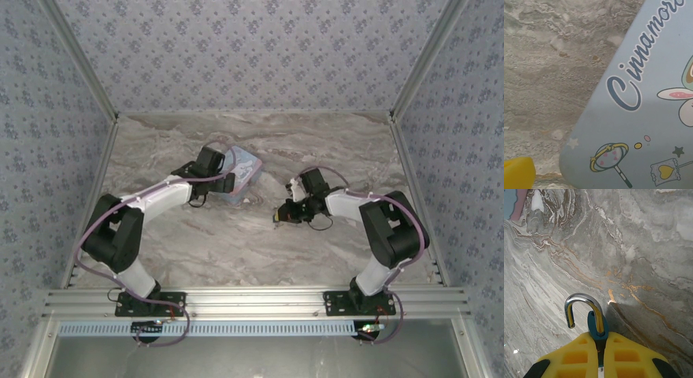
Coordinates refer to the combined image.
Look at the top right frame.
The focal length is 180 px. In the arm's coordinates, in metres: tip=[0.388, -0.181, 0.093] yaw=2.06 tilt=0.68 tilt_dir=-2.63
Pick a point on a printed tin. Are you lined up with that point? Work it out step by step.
Printed tin: at (668, 108)
Where the gripper would land, going straight down: (623, 165)
Gap right in the picture ≈ 0.027 m
Gap up in the picture ≈ 0.032 m
Picture right, in the arm's axes = (cos(yaw), sin(yaw)) = (cos(2.06), sin(2.06)) = (-0.470, 0.883)
Picture up, in the arm's axes = (-sin(yaw), cos(yaw)) = (-0.883, -0.470)
Move = gap right × picture right + gap up × picture up = 0.027 × (-0.470, 0.883) + 0.032 × (-0.883, -0.470) = (-0.041, 0.009) m
New position = tip + move = (0.388, -0.181) + (-0.041, 0.009) = (0.347, -0.172) m
Distance to move = √((-0.041)² + 0.009²) = 0.042 m
Lined up (within 0.02 m)? 0.042 ≥ 0.02, so no
